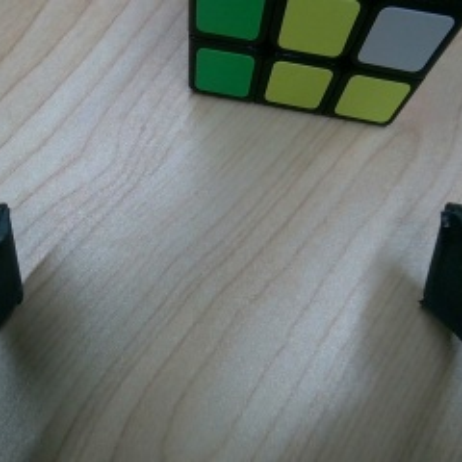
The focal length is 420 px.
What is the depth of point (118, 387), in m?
0.089
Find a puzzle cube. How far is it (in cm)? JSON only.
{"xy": [332, 58], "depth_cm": 9.7}
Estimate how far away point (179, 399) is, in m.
0.088
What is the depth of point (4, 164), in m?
0.109
